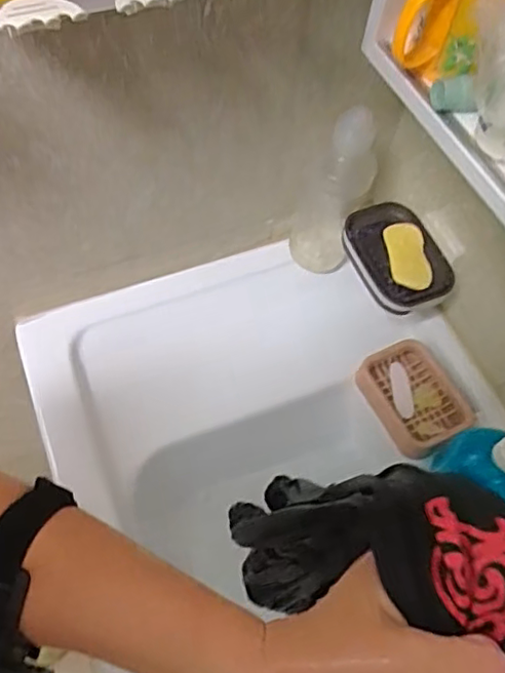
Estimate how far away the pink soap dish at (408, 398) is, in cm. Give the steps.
Opposite edges: (382, 349), (444, 442)
Physical size ~ 12.6 cm
Size in pixels = sqrt((444 - 382)**2 + (442 - 349)**2) = 112 px
Focal length ~ 630 px
Distance = focal length * physical size / size in pixels = 630 * 12.6 / 112 = 70.9 cm
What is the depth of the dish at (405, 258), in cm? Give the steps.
Opposite edges: (364, 207), (429, 306)
Physical size ~ 13.1 cm
Size in pixels = sqrt((429 - 364)**2 + (306 - 207)**2) = 118 px
Distance = focal length * physical size / size in pixels = 630 * 13.1 / 118 = 69.9 cm
